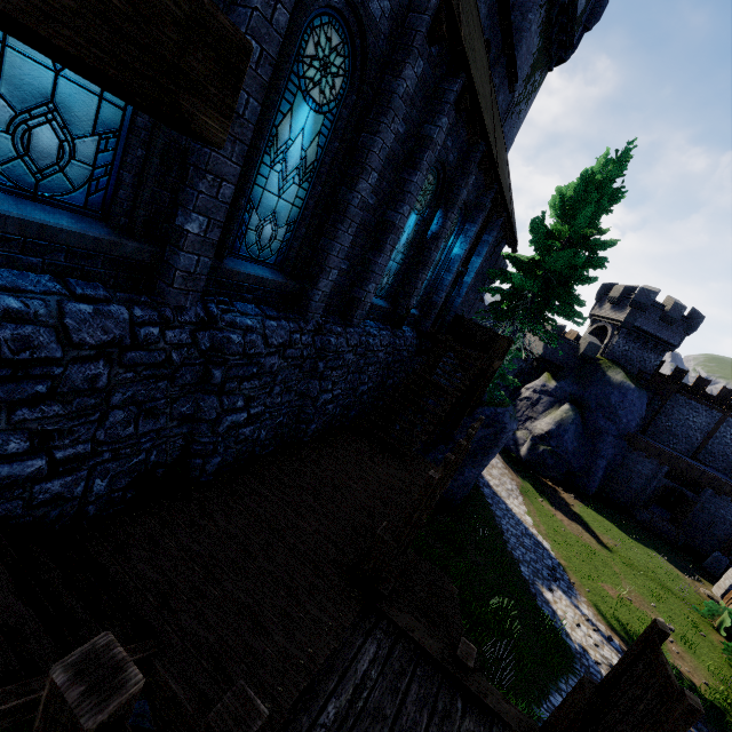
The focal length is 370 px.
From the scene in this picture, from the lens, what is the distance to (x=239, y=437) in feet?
22.2

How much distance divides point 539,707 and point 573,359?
29427 mm

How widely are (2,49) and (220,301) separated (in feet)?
10.9

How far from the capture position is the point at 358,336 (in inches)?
374

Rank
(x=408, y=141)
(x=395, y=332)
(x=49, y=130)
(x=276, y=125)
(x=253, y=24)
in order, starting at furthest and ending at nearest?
(x=395, y=332), (x=408, y=141), (x=276, y=125), (x=253, y=24), (x=49, y=130)

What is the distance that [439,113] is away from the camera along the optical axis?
7984 mm

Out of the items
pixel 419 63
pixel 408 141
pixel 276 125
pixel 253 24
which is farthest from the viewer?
pixel 408 141

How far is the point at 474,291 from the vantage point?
19938mm

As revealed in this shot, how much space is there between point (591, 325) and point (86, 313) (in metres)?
42.6

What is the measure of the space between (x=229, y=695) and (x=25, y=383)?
335cm

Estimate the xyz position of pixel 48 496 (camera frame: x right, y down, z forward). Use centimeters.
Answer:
(-361, 149, 416)

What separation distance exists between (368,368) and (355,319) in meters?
2.06

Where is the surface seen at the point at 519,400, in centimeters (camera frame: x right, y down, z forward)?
(1424, 323, 3388)

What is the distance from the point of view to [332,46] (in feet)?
17.7

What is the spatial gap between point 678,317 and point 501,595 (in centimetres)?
3124

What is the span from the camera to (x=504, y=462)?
2745cm

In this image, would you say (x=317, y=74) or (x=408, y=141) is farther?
(x=408, y=141)

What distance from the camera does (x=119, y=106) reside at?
3.72 meters

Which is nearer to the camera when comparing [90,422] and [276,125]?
[90,422]

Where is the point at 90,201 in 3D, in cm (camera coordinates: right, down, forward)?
(-294, -175, 391)

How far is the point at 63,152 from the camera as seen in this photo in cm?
354

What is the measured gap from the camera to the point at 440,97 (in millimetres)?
7957

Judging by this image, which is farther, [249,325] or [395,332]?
[395,332]
